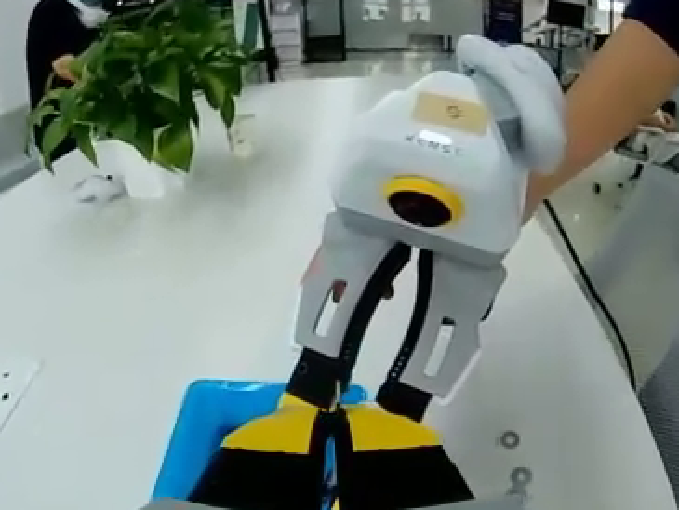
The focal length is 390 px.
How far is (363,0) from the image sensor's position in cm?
525.7

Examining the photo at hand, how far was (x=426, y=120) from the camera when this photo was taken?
0.122 metres

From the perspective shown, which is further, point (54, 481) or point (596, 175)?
point (596, 175)

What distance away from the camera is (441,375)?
155 mm

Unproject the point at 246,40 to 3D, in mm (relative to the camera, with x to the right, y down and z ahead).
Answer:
(-413, -958, 1535)

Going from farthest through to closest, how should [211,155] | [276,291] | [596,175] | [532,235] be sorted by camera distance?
[596,175], [211,155], [532,235], [276,291]

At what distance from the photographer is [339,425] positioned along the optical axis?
11.4cm

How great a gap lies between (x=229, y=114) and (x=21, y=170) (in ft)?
6.490

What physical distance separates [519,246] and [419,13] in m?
6.188

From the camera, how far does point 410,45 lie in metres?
5.525

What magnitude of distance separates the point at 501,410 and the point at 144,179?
632 millimetres

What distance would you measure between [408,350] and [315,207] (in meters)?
0.436

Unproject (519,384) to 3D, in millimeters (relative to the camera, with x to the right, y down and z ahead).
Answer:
(151, 110, 293)

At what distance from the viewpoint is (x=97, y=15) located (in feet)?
3.388

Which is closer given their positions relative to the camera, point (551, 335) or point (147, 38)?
point (551, 335)

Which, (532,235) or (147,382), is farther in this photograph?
(532,235)

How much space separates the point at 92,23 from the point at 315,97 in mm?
891

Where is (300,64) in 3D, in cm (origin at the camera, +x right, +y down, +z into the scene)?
(-61.9, -307.5, 579.9)

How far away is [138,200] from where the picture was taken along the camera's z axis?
64.4cm

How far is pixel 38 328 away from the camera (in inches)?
14.15

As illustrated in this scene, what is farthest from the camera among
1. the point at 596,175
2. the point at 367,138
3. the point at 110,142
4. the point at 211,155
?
the point at 596,175

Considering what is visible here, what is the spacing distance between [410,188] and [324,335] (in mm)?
77

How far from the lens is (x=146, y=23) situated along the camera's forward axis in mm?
505
